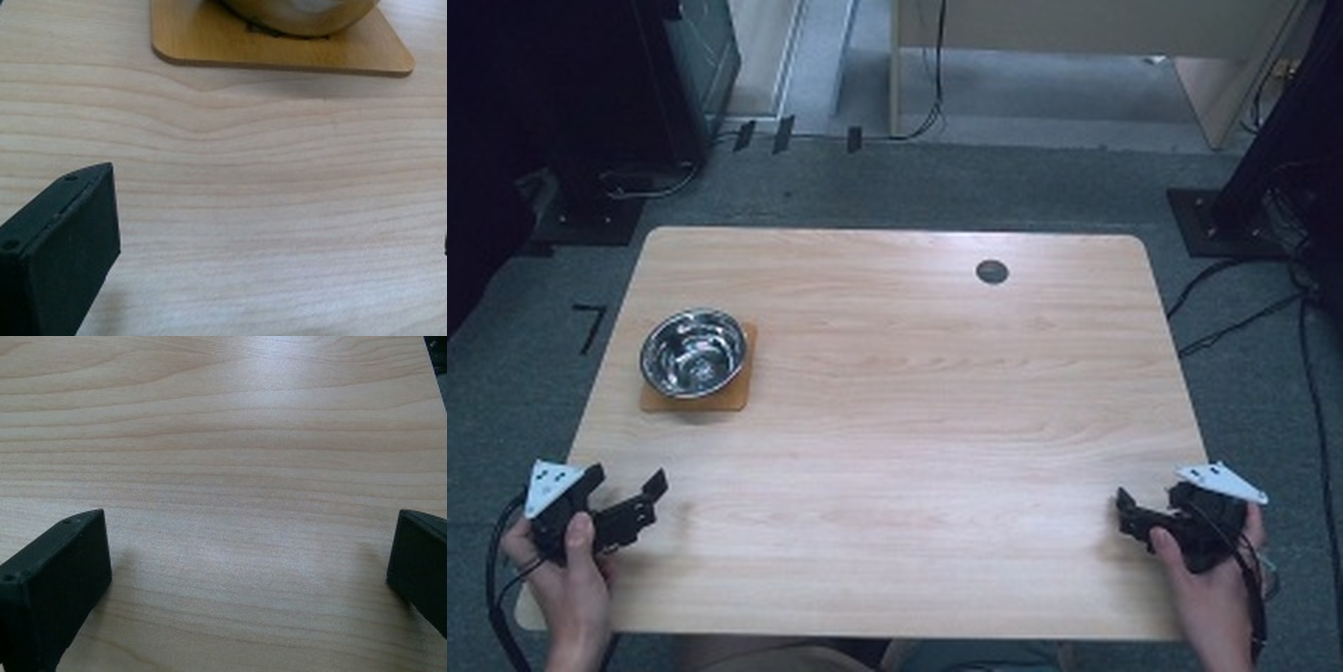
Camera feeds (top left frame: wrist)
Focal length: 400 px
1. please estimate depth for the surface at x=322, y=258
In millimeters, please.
130 mm from the camera.
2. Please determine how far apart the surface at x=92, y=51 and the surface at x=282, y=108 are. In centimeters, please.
Roughly 8.8 cm in a straight line.
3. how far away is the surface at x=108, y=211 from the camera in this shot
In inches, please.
Its depth is about 3.6 in.
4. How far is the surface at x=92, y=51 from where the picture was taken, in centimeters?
The depth is 17.9 cm.
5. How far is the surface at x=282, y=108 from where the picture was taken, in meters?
Around 0.174 m.
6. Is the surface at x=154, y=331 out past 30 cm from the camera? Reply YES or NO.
NO
